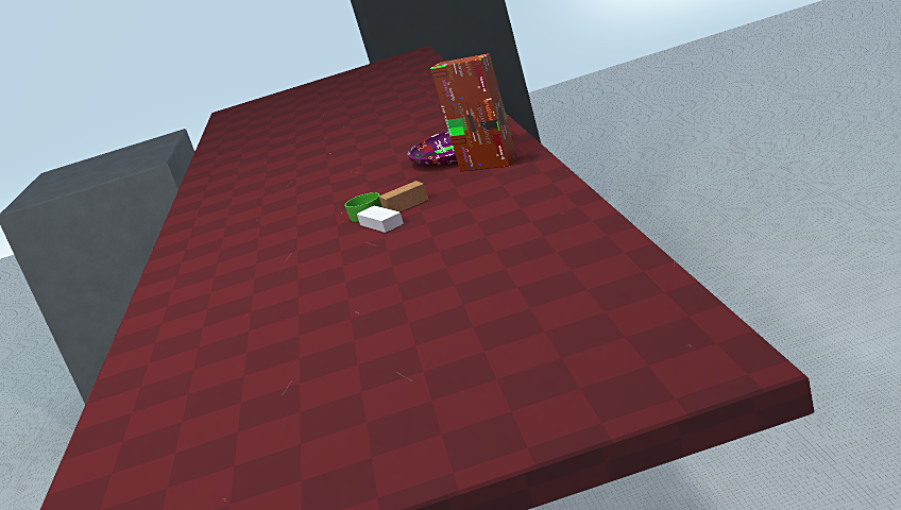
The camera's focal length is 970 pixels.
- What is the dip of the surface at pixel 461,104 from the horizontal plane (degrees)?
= 90
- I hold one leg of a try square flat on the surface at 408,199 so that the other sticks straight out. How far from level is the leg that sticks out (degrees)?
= 0
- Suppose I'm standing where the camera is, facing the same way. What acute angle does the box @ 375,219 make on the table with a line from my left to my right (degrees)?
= 56
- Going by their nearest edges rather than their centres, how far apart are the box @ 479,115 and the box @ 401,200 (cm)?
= 8
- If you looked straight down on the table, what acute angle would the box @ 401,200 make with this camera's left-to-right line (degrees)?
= 27
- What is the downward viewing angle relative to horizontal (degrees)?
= 20
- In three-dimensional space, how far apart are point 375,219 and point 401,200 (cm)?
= 6
